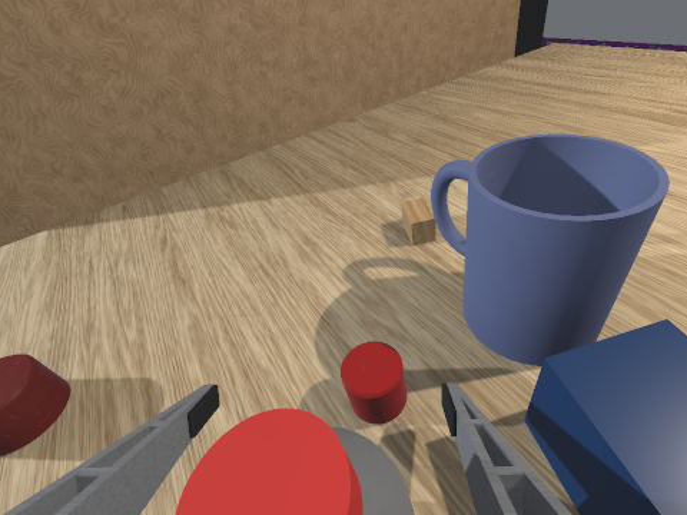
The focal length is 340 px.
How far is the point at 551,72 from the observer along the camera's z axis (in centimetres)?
49.6

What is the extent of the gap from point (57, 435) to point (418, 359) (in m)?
0.19

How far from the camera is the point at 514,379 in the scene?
0.16 meters

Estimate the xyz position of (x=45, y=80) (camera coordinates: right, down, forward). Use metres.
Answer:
(-0.317, -0.189, 0.404)

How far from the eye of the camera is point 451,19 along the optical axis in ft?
1.97

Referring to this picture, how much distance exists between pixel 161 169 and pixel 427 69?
48.1 centimetres

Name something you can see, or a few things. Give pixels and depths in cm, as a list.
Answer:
- cube (661, 429): 9.1 cm
- mug (548, 258): 12.1 cm
- block (418, 222): 24.0 cm
- cylinder (374, 382): 14.7 cm

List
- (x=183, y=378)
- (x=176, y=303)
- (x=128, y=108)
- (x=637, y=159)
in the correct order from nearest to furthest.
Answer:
(x=637, y=159) < (x=183, y=378) < (x=176, y=303) < (x=128, y=108)

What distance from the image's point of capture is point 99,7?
395mm

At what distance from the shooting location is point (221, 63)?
470 mm

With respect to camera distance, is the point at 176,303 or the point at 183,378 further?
the point at 176,303

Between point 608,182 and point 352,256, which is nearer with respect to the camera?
point 608,182

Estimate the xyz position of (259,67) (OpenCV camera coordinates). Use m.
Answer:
(-0.113, -0.264, 0.494)

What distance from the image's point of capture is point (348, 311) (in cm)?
21.8

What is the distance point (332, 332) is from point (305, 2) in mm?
483

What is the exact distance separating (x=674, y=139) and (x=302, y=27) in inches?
18.48

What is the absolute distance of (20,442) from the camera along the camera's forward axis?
19.1 centimetres

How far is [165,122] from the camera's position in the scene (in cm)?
47.4
